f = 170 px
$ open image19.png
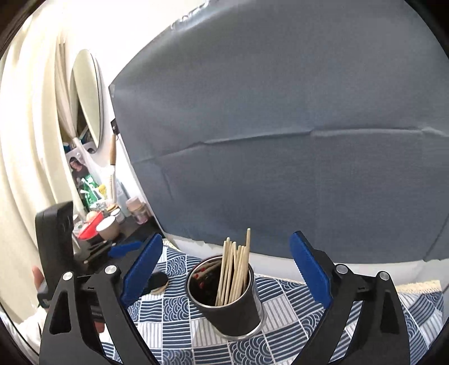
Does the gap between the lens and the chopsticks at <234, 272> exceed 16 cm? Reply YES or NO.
YES
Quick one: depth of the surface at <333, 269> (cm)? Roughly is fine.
7
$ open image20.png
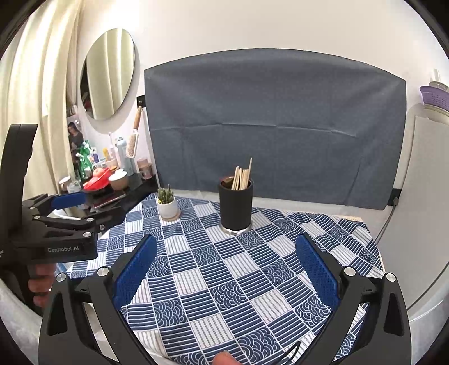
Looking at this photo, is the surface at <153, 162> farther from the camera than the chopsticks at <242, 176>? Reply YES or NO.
YES
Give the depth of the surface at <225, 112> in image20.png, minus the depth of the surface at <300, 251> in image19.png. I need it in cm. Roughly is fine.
53
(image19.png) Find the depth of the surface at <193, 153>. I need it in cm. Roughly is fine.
38
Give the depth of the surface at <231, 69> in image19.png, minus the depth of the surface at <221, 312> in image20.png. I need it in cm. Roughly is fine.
-7
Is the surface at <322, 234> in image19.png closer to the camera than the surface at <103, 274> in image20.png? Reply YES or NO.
NO
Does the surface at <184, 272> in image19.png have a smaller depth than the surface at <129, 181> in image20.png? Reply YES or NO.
YES
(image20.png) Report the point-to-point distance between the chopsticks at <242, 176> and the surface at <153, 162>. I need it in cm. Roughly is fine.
52
